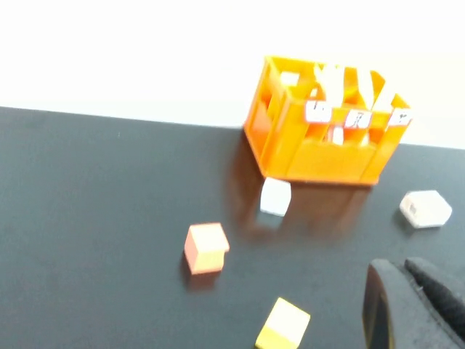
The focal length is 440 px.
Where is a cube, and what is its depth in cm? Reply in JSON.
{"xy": [207, 245], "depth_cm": 47.3}
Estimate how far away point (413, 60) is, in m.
0.728
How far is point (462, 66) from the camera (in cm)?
75.7
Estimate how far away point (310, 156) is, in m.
0.639
